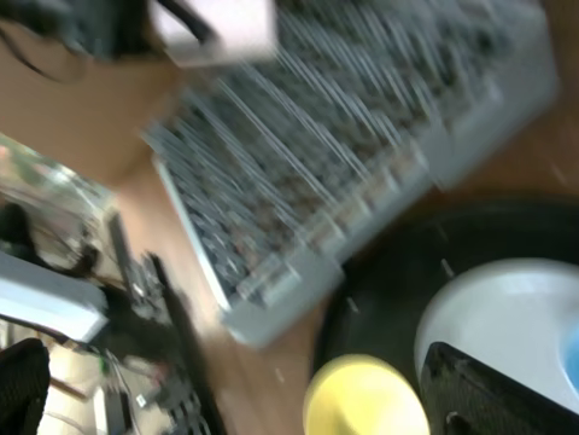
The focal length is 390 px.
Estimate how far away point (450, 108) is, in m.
0.403
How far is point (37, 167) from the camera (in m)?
2.563
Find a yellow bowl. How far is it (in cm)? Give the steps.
Position in the image: (363, 402)
Opposite edges: (306, 395), (415, 395)
Size in pixels = 415 - 306 = 109 px
True size ≈ 10.7 cm
Distance = focal length · true size / size in pixels = 390 · 10.7 / 109 = 38.3 cm
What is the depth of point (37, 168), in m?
2.570
